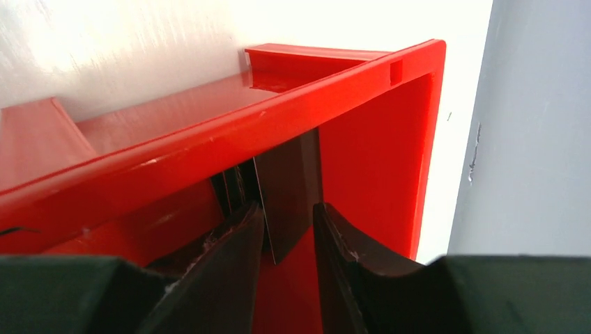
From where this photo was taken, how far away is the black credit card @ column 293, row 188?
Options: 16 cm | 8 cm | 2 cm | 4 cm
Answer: 16 cm
